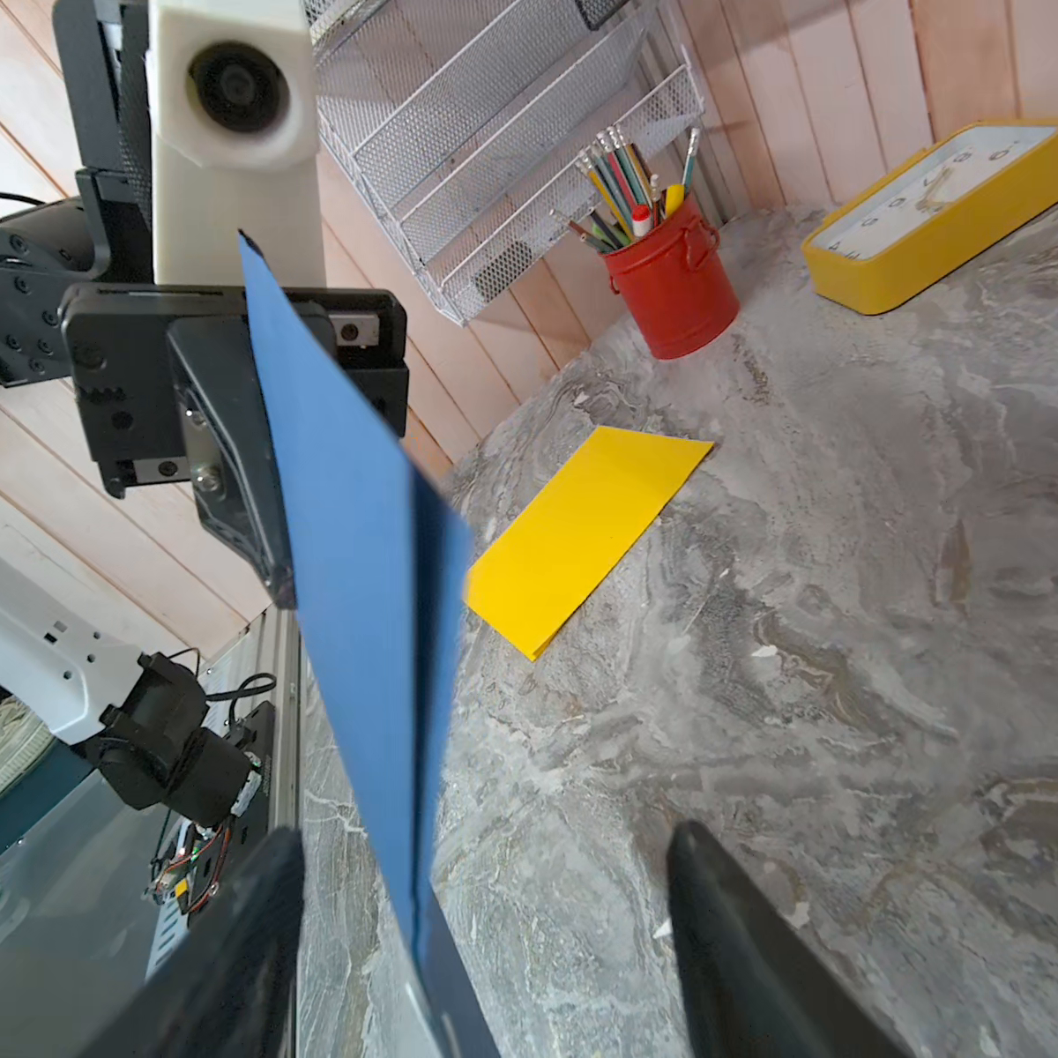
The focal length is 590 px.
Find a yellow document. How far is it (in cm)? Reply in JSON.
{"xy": [555, 553], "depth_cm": 49.3}
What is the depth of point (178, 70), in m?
0.134
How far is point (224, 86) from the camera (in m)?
0.140
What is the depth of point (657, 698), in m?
0.339
